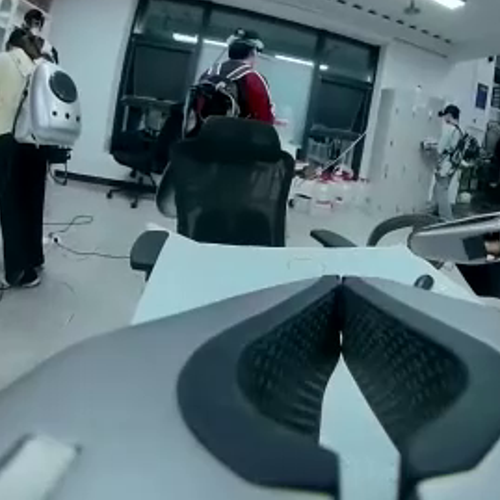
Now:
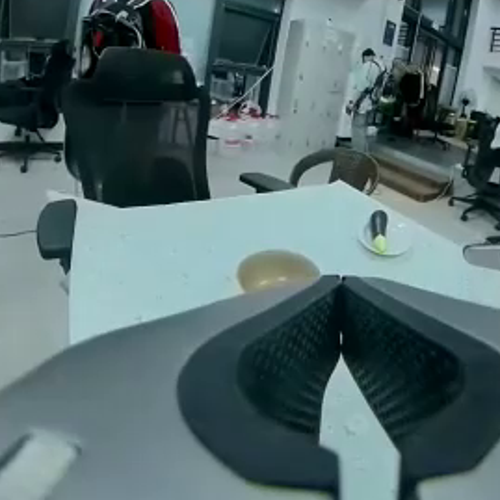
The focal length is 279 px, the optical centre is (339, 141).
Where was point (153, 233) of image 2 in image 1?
[220, 265]
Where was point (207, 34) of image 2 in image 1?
[305, 102]
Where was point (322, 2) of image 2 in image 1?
[411, 70]
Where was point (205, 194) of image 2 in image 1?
[280, 243]
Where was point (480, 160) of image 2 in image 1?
out of view
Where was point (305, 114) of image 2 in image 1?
[396, 178]
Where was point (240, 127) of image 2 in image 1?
[331, 189]
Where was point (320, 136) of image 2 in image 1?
[410, 201]
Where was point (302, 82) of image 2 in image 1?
[392, 148]
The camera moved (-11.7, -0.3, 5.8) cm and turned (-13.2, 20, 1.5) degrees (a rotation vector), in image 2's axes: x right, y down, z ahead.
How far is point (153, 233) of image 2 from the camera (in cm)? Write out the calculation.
Same point in image 1: (220, 265)
Lens distortion: too large to triangulate
Estimated depth ≈ 44.2 cm
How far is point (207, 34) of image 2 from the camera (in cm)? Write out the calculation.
Same point in image 1: (305, 102)
Lens distortion: too large to triangulate
Estimated depth ≈ 328.4 cm
